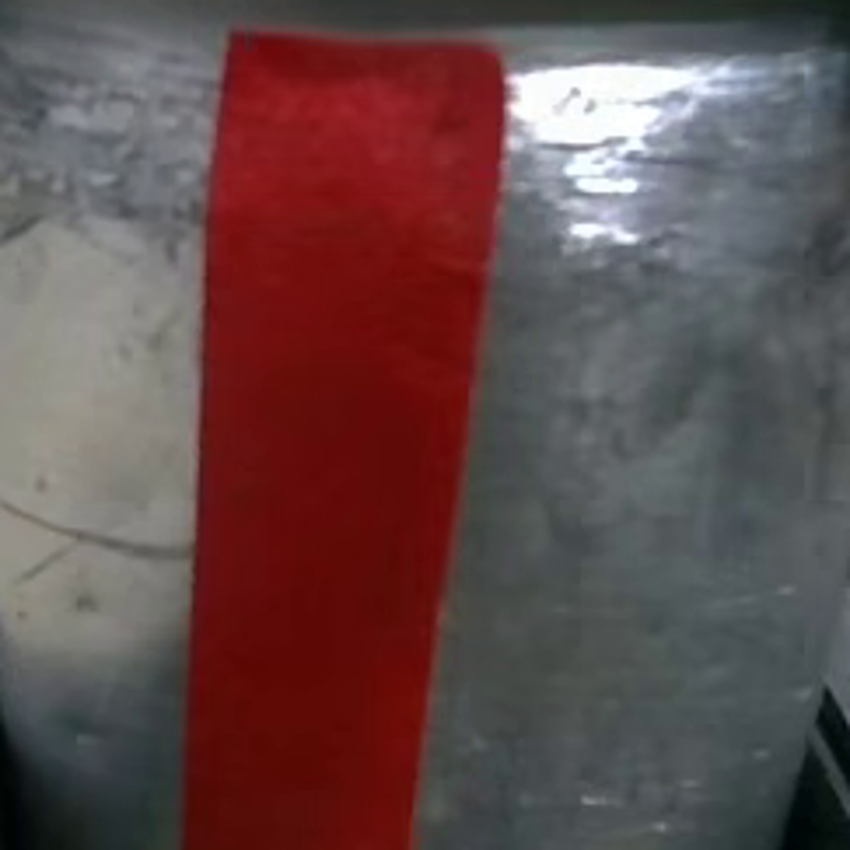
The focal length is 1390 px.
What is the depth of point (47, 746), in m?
0.065
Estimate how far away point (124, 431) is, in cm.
5.7
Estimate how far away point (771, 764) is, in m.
0.064
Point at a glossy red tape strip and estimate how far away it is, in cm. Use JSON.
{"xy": [316, 652], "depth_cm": 5.8}
